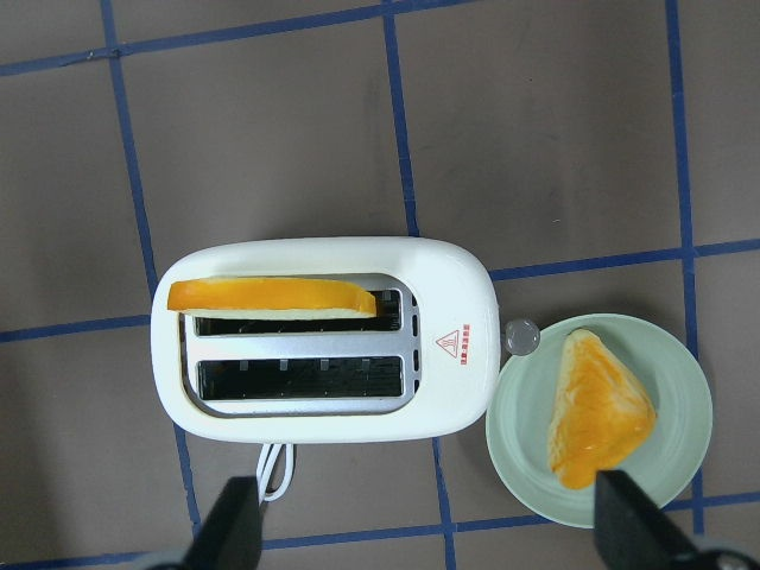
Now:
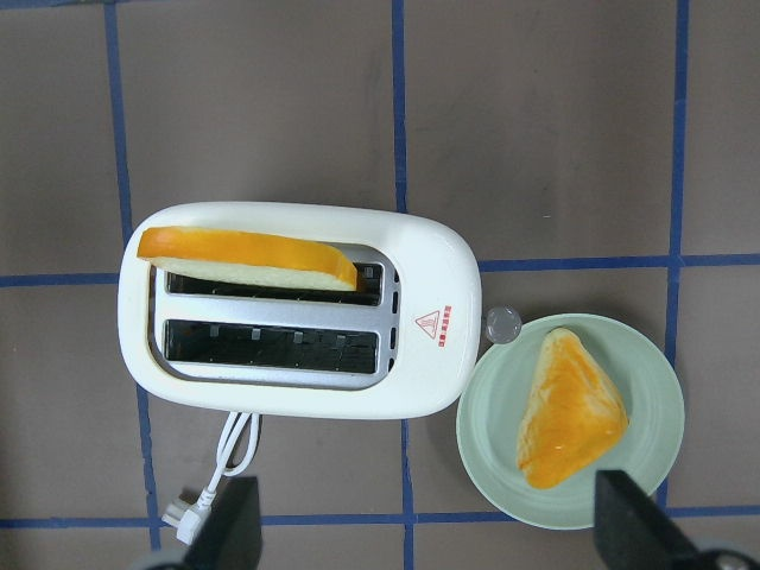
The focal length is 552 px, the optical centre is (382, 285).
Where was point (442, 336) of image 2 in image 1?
[463, 354]
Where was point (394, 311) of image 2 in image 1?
[415, 334]
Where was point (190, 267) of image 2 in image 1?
[218, 314]
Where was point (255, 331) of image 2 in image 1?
[283, 362]
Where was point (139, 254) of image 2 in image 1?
[169, 307]
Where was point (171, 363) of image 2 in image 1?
[207, 403]
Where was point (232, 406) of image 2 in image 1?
[267, 439]
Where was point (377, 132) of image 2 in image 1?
[381, 155]
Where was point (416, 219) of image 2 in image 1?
[427, 241]
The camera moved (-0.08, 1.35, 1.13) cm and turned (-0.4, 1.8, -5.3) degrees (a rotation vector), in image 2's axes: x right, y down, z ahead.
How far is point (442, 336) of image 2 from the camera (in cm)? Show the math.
In image 1: (463, 354)
Lens distortion: small
Without the rotation = (463, 354) rotated by (0.4, -1.8, 5.3) degrees = (439, 356)
Parallax in y = 356 − 336 = 20 px
Pixels from centre = 356 − 285 = 71 px
Depth = (focal length × move down − pixels from centre × move ahead) / parallax = (552 × 1.35 − 71 × 1.13) / 20 = (745.2 − 80.23) / 20 = 664.97 / 20 = 33.2 cm
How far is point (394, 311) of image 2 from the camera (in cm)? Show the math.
In image 1: (415, 334)
Lens distortion: small
Without the rotation = (415, 334) rotated by (0.4, -1.8, 5.3) degrees = (393, 332)
Parallax in y = 332 − 311 = 21 px
Pixels from centre = 332 − 285 = 47 px
Depth = (focal length × move down − pixels from centre × move ahead) / parallax = (552 × 1.35 − 47 × 1.13) / 21 = (745.2 − 53.11) / 21 = 692.09 / 21 = 33.0 cm
